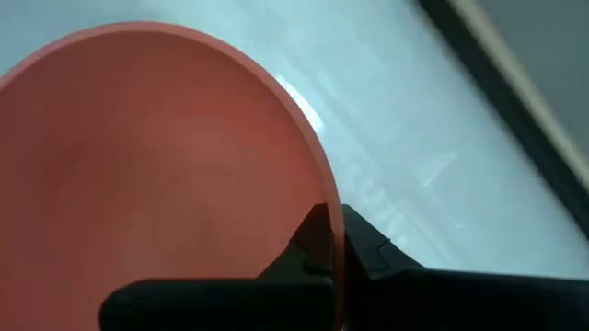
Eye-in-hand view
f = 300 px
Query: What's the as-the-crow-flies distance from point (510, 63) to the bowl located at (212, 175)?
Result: 27.9 centimeters
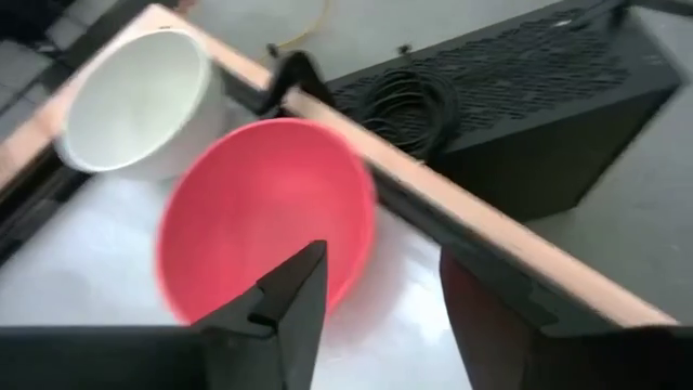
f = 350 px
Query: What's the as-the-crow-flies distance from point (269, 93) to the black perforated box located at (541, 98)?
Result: 45.6 centimeters
